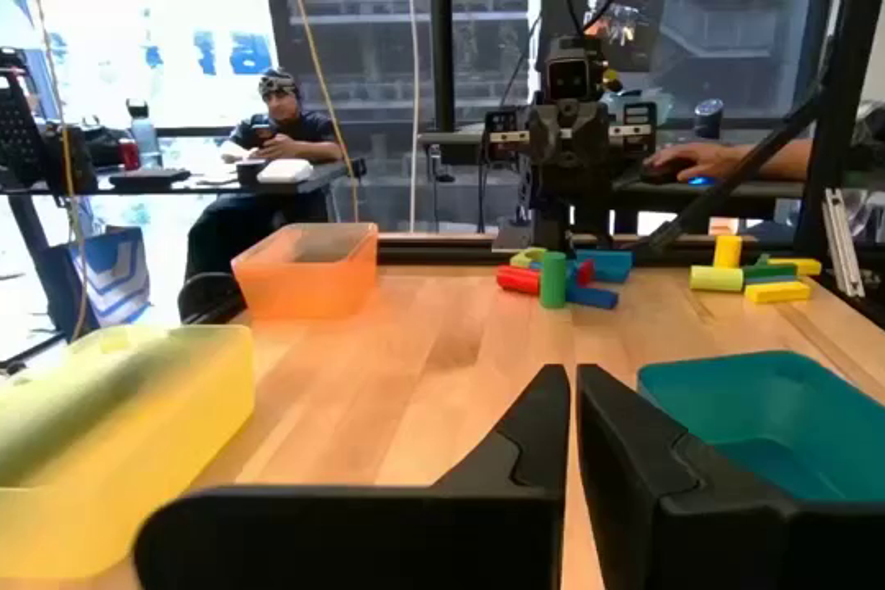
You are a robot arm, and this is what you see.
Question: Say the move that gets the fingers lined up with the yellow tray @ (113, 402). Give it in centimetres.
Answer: 32.1 centimeters left; 16.0 centimeters down

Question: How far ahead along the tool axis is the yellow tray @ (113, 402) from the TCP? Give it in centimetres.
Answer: about 26.2 centimeters

